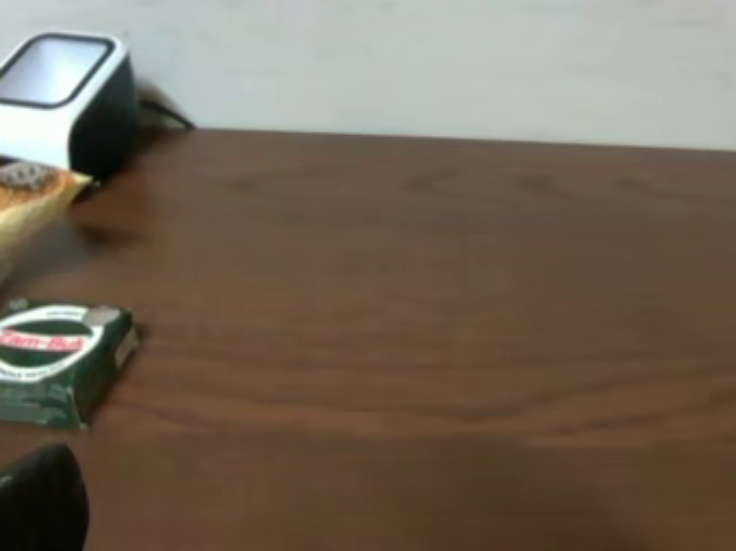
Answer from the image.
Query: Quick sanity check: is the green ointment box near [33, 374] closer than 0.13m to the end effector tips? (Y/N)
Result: N.
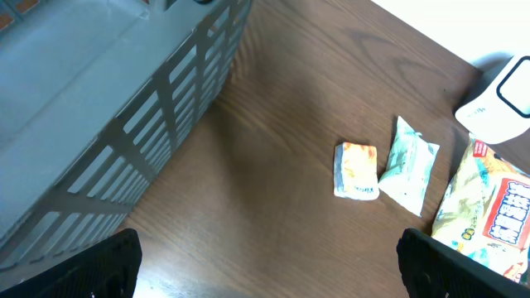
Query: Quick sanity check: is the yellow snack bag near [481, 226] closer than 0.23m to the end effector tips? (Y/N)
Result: N.
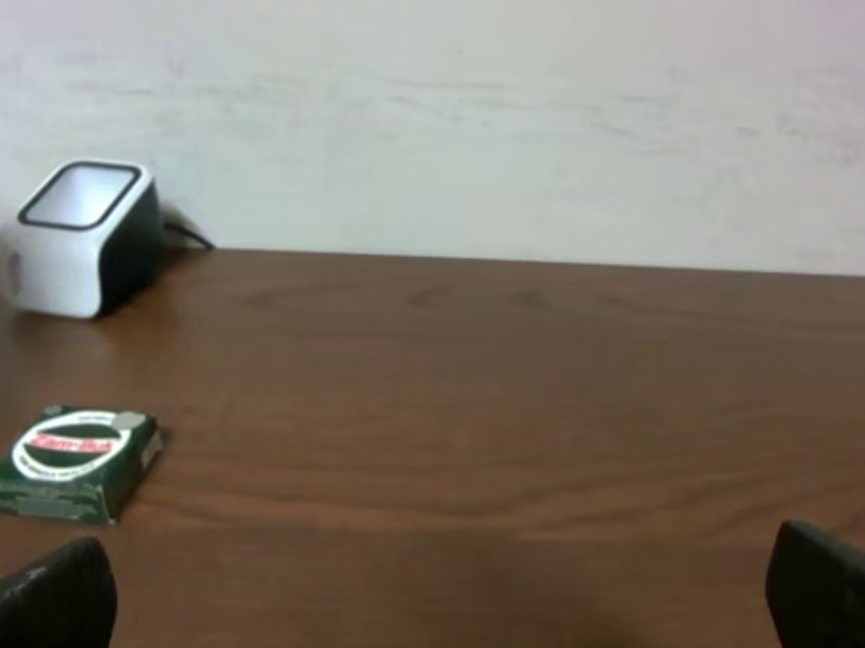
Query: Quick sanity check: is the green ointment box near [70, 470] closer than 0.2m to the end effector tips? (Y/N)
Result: N.
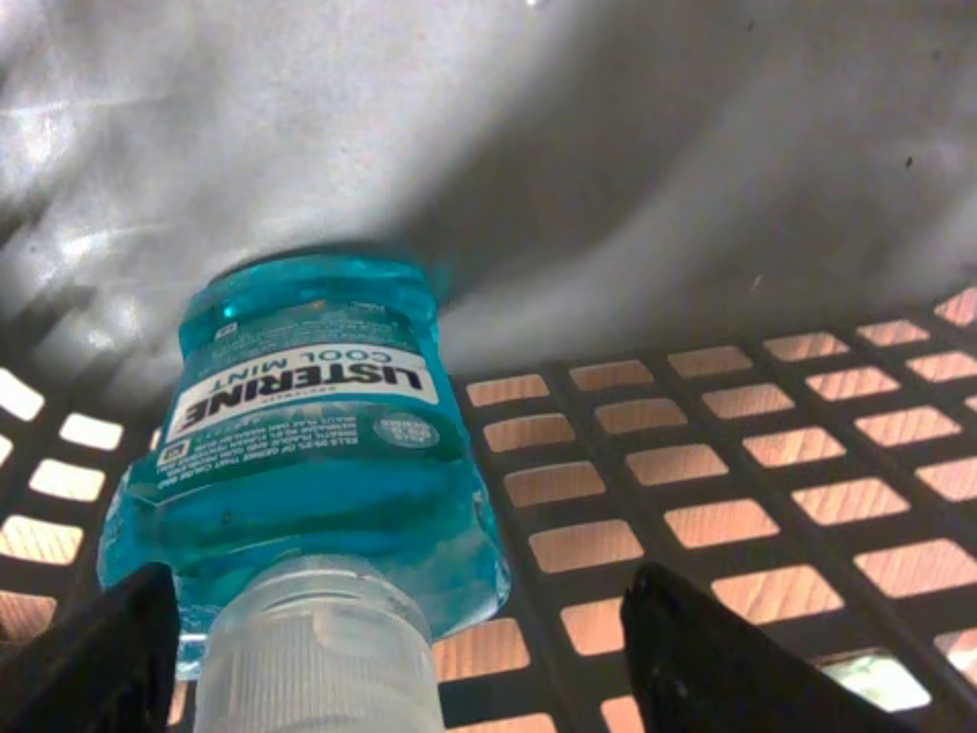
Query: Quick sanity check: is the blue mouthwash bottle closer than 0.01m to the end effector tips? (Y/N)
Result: N.
